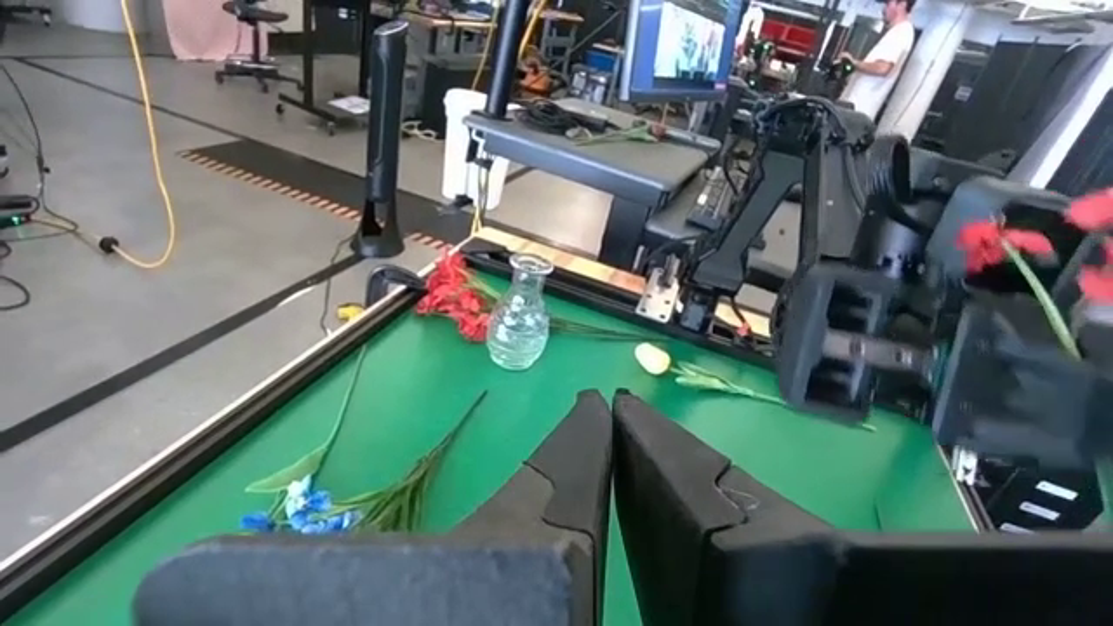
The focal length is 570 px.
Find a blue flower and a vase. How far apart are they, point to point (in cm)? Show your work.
Blue flower: pixel (249, 520), depth ~ 41.7 cm
Vase: pixel (515, 331), depth ~ 66.5 cm
Gap across the image ~ 22.5 cm
Depth gap = 66.5 - 41.7 = 24.8 cm
Straight-line distance = sqrt(gap across the image**2 + depth gap**2) = sqrt(22.5**2 + 24.8**2) = 33.5 cm
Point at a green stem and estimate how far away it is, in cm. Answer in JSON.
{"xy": [1061, 329], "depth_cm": 21.1}
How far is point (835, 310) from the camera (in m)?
0.230
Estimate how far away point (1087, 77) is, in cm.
352.1
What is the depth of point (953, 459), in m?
0.711
